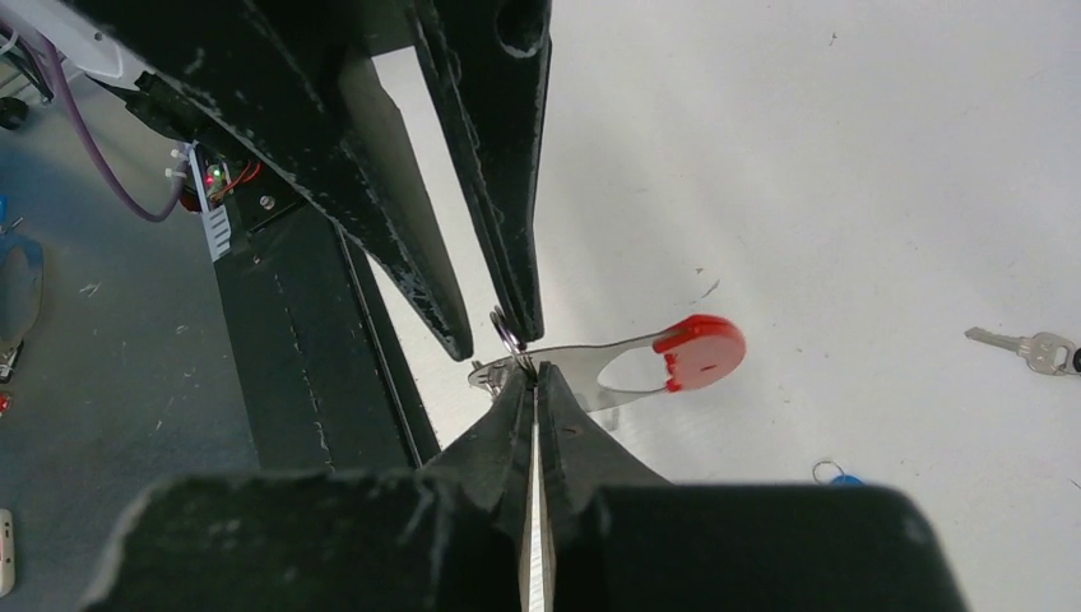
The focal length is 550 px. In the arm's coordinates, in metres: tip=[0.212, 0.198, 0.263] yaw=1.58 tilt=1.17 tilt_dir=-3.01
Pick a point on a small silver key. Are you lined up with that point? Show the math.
Small silver key: at (1045, 349)
Where the gripper would land if it went straight down: (642, 428)
Offset right in the picture ≈ 0.243 m
Offset up in the picture ≈ 0.040 m
Picture right, in the arm's axes = (cos(yaw), sin(yaw)) = (cos(1.58), sin(1.58)) = (-0.009, 1.000)
Picture up, in the arm's axes = (-sin(yaw), cos(yaw)) = (-1.000, -0.009)
Move = offset right × picture right + offset up × picture up = 0.243 × (-0.009, 1.000) + 0.040 × (-1.000, -0.009) = (-0.042, 0.243) m
Target = tip + move = (0.212, 0.198) + (-0.042, 0.243) = (0.170, 0.441) m
Distance to move = √((-0.042)² + 0.243²) = 0.247 m
Lined up (within 0.02 m)? 0.247 ≥ 0.02, so no
